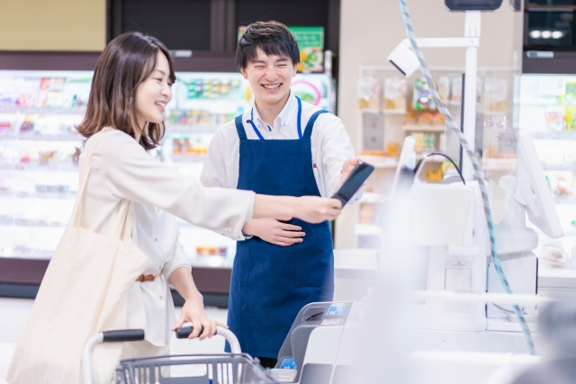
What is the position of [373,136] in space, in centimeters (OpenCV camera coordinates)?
(73, -48, 529)

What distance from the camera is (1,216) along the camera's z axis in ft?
17.9

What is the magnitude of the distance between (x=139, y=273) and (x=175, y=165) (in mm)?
4030

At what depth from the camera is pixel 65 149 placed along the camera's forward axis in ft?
17.5

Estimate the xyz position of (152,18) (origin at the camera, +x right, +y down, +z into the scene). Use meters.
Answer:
(-1.23, -1.58, 5.59)

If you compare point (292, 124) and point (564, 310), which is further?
point (292, 124)

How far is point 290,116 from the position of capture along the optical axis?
7.36ft

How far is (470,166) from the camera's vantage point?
164 cm

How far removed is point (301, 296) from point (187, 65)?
325 centimetres

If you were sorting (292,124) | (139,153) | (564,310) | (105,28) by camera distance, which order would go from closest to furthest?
(564,310) → (139,153) → (292,124) → (105,28)

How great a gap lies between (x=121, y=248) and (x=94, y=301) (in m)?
0.13

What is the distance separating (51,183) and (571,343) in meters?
5.12

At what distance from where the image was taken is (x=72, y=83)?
5.33 m

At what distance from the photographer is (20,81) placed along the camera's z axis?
17.6 ft

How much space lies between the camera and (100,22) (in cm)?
555

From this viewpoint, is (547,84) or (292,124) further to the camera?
(547,84)

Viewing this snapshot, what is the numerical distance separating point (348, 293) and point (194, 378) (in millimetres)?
951

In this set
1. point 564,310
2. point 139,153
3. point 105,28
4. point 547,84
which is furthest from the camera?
point 105,28

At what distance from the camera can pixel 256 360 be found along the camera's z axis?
50.1 inches

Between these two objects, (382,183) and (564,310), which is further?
(382,183)

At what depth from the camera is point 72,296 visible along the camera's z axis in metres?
1.40

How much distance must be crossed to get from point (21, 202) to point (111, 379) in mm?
4542

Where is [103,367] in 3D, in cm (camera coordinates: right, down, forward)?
(-41, 39, 136)
